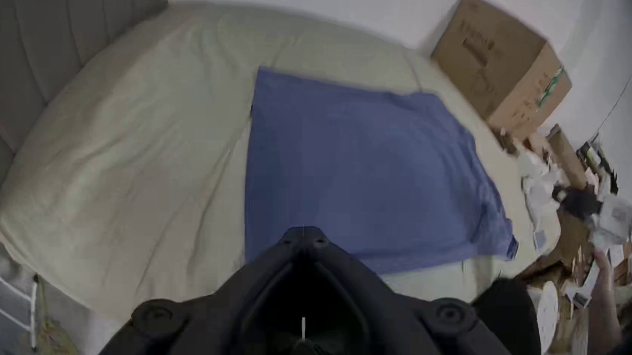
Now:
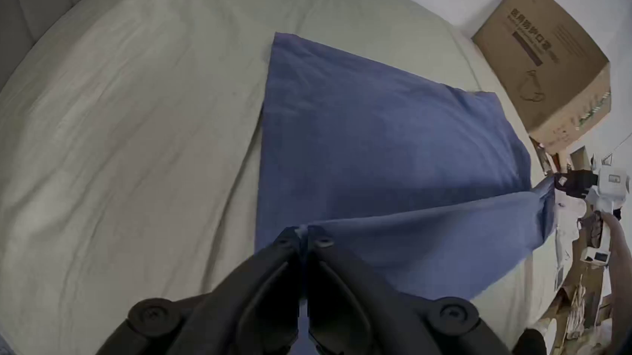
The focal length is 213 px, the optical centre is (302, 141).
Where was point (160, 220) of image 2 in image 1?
[207, 154]
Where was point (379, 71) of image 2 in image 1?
[328, 86]
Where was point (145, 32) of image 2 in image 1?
[182, 68]
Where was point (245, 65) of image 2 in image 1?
[247, 87]
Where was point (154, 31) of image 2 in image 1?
[189, 67]
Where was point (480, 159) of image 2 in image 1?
[409, 134]
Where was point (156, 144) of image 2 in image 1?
[203, 123]
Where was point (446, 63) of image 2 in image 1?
[389, 77]
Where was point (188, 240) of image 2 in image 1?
[223, 161]
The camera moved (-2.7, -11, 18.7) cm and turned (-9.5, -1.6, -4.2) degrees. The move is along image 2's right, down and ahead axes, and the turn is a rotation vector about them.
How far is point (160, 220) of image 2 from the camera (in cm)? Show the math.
Match in image 1: (207, 154)
Lens distortion: too large to triangulate
Estimated depth ~ 14.3 cm
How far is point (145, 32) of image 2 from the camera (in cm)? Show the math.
Match in image 1: (182, 68)
Lens distortion: too large to triangulate
Estimated depth ~ 23.8 cm
